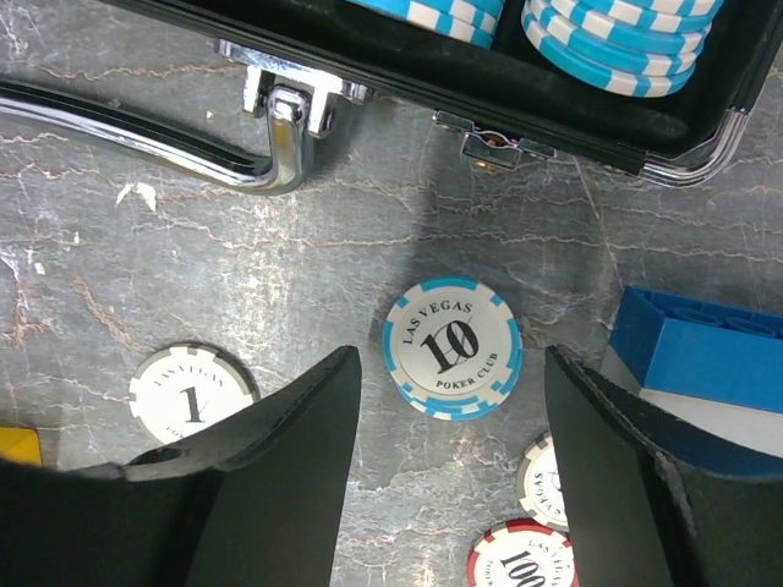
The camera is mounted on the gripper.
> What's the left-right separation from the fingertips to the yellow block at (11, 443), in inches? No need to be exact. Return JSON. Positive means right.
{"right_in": -6}
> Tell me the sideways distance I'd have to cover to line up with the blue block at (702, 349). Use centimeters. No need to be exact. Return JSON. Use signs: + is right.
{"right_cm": 6}
